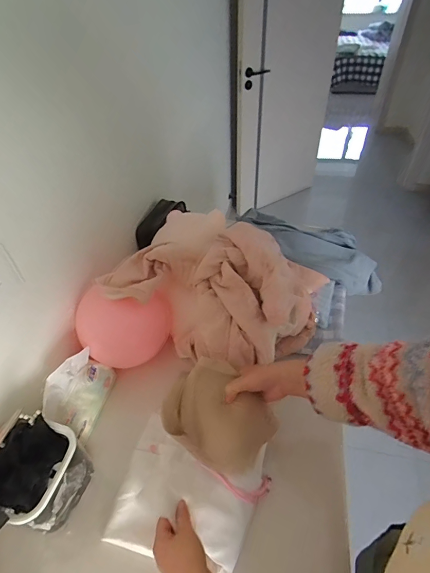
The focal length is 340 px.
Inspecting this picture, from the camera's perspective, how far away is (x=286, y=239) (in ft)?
3.046

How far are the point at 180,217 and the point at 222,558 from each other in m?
0.715

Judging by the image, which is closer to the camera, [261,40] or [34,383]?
[34,383]

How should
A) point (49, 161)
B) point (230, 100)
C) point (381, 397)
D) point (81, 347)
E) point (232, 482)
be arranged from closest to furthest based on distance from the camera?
point (381, 397) → point (232, 482) → point (81, 347) → point (49, 161) → point (230, 100)

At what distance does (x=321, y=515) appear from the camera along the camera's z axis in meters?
0.756

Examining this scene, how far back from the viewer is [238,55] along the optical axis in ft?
6.632

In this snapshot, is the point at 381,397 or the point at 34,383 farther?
the point at 34,383

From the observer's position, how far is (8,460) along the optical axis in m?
0.511

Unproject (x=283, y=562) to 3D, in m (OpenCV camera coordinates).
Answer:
(0.141, 0.574, 0.701)

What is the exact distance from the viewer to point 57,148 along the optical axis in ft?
4.594

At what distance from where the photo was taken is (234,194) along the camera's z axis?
263.9 cm

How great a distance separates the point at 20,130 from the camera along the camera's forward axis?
1274 millimetres

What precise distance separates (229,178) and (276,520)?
2.152 m

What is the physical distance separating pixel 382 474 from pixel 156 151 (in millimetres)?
1721

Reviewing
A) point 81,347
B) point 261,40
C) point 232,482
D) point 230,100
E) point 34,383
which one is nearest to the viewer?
point 232,482

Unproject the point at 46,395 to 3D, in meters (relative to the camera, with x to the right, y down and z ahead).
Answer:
(-0.322, 0.208, 0.642)

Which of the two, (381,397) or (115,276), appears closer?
(381,397)

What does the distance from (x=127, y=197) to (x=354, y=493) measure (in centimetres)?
156.3

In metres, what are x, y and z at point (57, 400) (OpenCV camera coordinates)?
(-0.308, 0.223, 0.660)

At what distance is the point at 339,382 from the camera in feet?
1.618

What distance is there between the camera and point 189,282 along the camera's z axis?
0.756 meters

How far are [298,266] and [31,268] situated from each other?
1094mm

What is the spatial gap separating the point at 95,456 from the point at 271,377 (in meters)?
0.463
